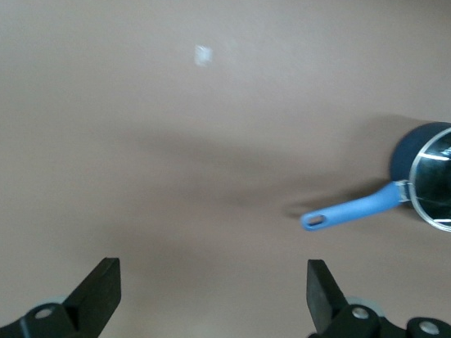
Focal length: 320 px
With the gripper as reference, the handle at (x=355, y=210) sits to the right.
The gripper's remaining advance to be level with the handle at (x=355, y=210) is 11.9 inches.
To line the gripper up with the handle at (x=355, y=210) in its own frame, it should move 7.4 inches right and 2.4 inches down.
